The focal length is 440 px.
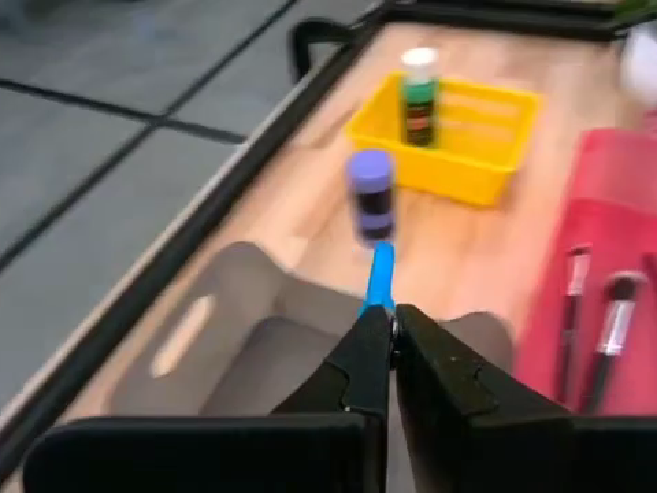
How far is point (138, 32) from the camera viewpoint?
2.862 m

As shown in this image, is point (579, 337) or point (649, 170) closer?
point (579, 337)

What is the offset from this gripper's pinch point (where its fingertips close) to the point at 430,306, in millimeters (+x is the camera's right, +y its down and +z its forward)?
(63, 26, 232)

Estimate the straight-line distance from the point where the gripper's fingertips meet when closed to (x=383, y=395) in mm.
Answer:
46

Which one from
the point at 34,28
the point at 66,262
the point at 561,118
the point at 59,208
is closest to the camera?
the point at 561,118

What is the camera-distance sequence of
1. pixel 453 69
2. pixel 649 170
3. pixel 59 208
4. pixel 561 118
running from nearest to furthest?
pixel 649 170, pixel 561 118, pixel 453 69, pixel 59 208

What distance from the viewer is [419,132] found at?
0.426 meters

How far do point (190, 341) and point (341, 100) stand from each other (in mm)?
357

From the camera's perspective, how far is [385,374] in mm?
69

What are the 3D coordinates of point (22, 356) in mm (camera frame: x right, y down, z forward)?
(-966, 349, 1444)

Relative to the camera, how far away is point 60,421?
1.064 feet

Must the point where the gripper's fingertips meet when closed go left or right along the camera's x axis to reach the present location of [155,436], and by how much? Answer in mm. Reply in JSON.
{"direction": "left", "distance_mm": 30}

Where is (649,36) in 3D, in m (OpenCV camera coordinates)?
(0.315, -0.206, 0.413)

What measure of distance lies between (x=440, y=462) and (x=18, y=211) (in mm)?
2258

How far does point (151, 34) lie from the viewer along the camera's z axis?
9.218 feet

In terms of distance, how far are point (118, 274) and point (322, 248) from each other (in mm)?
1404

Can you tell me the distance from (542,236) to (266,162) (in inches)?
11.07

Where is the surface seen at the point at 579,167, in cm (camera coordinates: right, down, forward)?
(20.5, -6.4, 34.9)

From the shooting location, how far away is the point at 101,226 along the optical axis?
1768mm

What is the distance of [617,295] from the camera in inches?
12.01

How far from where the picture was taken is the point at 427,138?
0.433 metres

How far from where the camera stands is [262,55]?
96.50 inches

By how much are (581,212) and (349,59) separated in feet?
1.162

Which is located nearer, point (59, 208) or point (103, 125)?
point (59, 208)

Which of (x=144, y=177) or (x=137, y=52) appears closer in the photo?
(x=144, y=177)

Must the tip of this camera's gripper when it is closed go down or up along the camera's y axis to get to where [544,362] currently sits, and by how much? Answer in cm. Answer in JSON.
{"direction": "down", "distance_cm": 6.0}

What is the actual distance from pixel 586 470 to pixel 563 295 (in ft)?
1.086
